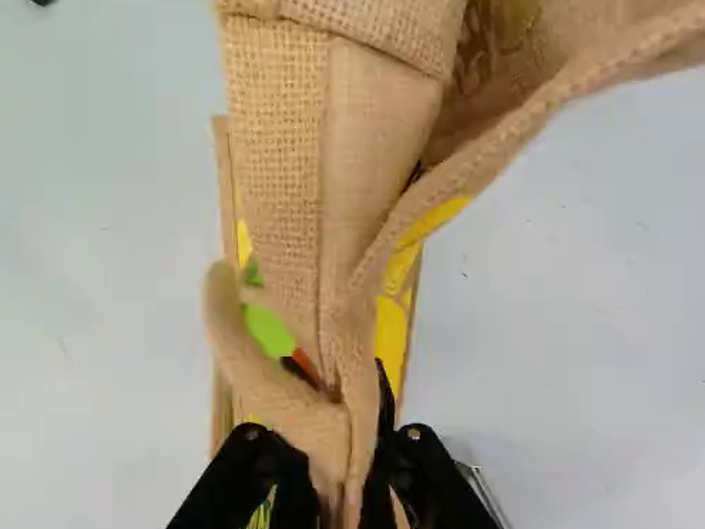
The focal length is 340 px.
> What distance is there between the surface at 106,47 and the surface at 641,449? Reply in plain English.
Close to 59.3 inches.
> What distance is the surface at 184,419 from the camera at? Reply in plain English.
About 30.3 inches from the camera.
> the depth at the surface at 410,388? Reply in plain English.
31.0 inches.
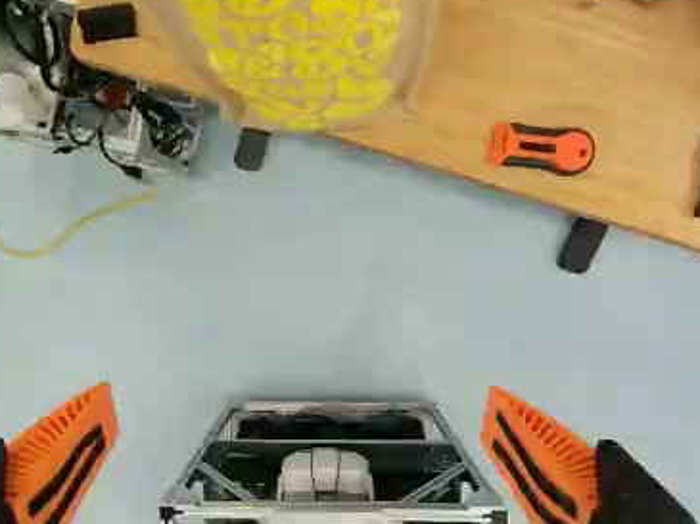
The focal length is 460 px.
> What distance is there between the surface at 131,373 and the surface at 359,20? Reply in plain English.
Close to 47.2 inches.
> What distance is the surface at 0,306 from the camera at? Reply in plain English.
About 47.9 inches from the camera.
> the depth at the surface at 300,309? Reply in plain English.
49.2 inches.
